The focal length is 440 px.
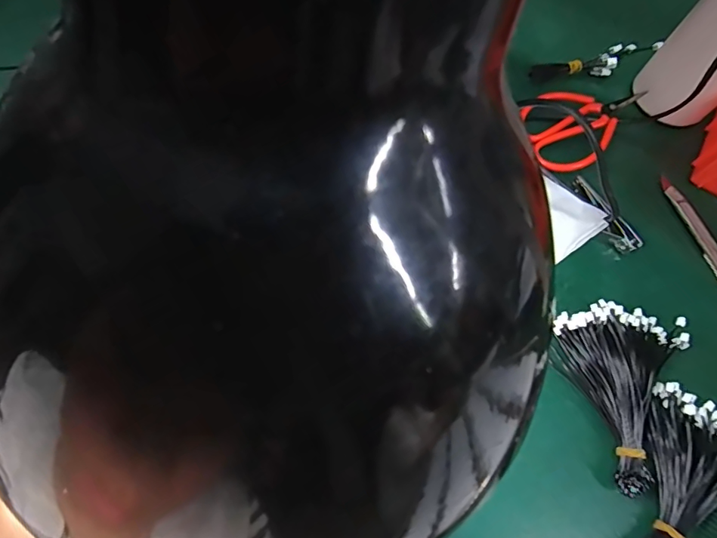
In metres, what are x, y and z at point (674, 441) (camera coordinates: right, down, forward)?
(0.209, 0.114, 0.292)

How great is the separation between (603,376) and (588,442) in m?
0.046

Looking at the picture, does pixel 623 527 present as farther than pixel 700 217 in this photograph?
No

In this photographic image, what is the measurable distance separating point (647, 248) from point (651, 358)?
0.105 meters

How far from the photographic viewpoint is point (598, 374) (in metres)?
0.303

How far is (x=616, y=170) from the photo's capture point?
15.09 inches

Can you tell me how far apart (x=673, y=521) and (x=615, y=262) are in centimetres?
18.5

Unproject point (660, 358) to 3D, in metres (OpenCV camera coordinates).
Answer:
(0.210, 0.062, 0.306)

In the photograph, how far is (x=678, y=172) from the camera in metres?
0.392

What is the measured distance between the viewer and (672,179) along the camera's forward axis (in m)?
0.388

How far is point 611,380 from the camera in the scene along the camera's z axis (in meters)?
0.299

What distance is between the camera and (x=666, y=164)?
1.288ft

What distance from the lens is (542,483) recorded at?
289 millimetres

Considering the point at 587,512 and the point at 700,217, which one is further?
the point at 700,217

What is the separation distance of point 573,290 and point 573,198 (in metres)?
0.080

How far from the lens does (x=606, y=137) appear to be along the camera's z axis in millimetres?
385

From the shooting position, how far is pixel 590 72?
42.9cm

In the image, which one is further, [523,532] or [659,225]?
[659,225]

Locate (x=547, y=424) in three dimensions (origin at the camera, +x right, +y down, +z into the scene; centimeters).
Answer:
(13.0, 10.7, 30.2)

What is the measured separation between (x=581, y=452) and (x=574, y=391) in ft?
0.131

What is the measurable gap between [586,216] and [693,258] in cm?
10.0
